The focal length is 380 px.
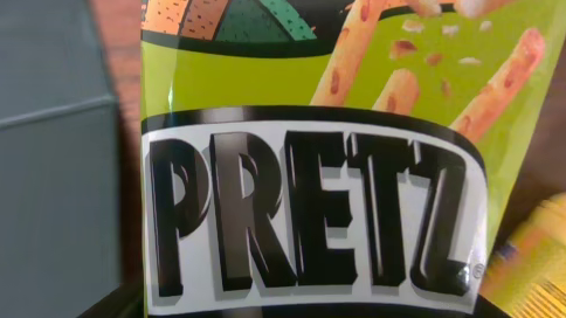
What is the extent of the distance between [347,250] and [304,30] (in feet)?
0.128

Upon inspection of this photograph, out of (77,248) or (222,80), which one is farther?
(77,248)

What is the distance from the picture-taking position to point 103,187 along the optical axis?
17.3cm

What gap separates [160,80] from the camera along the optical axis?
0.070m

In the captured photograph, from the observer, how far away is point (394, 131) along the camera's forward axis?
6.6cm

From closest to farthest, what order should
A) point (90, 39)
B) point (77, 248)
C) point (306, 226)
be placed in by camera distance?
1. point (306, 226)
2. point (90, 39)
3. point (77, 248)

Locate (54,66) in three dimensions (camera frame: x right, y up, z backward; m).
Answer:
(-0.099, 0.040, -0.163)

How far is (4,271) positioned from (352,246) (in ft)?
0.652

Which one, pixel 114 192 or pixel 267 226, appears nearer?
pixel 267 226

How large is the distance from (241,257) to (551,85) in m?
0.146

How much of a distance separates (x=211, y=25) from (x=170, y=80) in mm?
12

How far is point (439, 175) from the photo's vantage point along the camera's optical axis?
0.066 metres

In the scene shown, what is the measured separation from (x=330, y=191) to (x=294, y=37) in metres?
0.028

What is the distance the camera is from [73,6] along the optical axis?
157 mm

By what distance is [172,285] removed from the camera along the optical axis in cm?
6.7

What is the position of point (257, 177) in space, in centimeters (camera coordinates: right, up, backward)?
(-0.4, -0.3, -6.5)

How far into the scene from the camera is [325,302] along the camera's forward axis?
0.064 meters

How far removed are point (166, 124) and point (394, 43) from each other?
4.3cm

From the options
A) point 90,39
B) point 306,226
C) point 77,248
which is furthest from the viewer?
point 77,248

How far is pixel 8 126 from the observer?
0.171 m

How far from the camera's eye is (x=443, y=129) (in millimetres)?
67

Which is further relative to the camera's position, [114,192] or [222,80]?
[114,192]

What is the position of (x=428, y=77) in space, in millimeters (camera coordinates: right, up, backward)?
(26, 14, -67)
